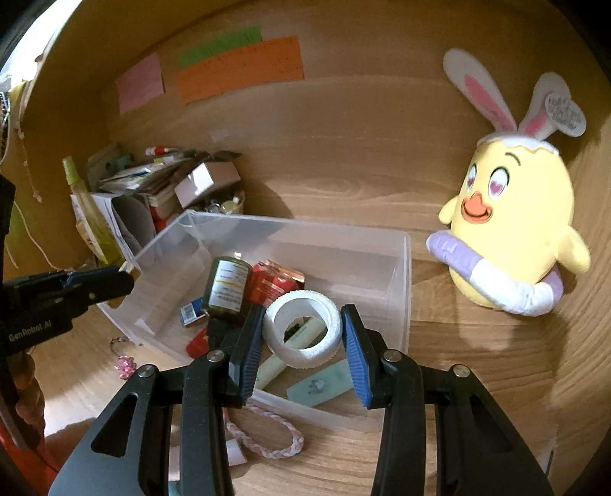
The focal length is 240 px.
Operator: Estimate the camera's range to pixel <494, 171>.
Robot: 0.143 m
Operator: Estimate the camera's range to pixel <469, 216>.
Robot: 0.175 m
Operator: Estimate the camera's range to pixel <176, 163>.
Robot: 0.291 m
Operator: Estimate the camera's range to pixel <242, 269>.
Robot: 0.208 m
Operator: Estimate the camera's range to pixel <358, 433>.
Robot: 0.135 m
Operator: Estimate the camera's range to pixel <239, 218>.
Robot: 0.243 m
